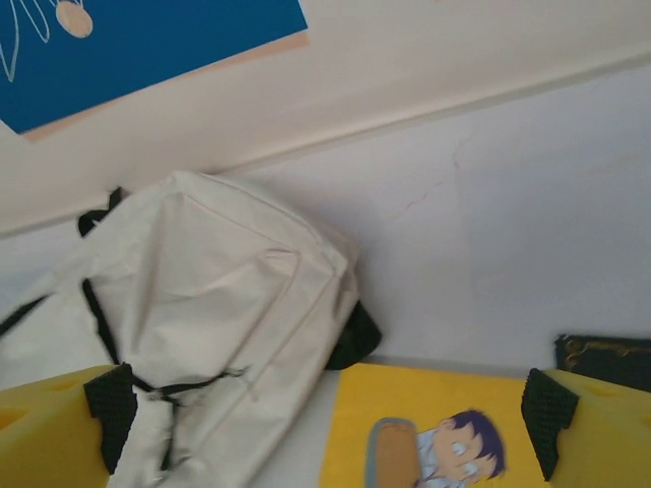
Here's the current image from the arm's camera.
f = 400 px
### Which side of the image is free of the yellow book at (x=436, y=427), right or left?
left

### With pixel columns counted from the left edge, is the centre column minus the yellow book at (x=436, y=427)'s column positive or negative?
negative

